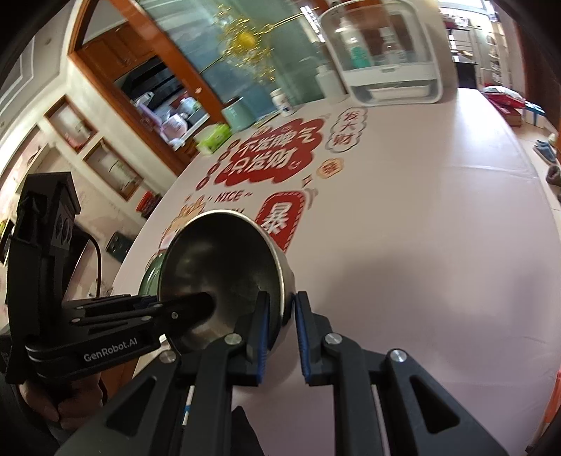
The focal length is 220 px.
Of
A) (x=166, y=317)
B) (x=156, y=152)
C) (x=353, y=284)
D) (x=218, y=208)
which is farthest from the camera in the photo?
(x=156, y=152)

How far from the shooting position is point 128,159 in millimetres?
1465

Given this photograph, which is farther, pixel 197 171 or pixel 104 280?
pixel 104 280

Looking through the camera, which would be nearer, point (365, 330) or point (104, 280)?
point (365, 330)

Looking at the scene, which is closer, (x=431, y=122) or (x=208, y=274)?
(x=208, y=274)

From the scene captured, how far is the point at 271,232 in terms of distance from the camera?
0.357 metres

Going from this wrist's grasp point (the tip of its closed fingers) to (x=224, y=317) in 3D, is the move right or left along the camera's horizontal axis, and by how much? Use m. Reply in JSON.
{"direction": "left", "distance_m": 0.047}

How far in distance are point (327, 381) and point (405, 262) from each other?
0.202 m

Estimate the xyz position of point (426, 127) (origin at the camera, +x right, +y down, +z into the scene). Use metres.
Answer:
(0.294, -0.232, 0.316)

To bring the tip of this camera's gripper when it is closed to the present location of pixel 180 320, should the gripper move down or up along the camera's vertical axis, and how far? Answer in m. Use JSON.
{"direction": "down", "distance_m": 0.021}

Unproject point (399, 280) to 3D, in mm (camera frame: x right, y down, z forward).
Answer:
(133, 44, 212)

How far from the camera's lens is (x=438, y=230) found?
0.214 metres

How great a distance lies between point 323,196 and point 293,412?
31.4 centimetres

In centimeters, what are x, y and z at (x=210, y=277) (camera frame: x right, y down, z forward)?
(-5.8, 2.9, 16.7)

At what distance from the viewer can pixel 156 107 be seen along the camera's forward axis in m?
1.602

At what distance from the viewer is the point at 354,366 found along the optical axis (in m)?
0.061

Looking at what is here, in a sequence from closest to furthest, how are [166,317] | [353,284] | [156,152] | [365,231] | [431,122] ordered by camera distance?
[166,317], [353,284], [365,231], [431,122], [156,152]

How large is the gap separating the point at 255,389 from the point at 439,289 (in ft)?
0.797

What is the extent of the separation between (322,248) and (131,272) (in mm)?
644

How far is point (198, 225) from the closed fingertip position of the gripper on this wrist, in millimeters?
82

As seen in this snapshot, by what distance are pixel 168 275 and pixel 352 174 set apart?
317 mm

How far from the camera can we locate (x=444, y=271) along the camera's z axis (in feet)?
0.612

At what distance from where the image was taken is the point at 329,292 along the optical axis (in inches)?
9.77

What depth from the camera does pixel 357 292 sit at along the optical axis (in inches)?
9.09

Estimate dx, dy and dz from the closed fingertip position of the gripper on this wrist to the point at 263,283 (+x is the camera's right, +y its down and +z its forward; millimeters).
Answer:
(-14, -6, 23)

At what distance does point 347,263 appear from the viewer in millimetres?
258

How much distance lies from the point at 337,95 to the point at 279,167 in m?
0.337
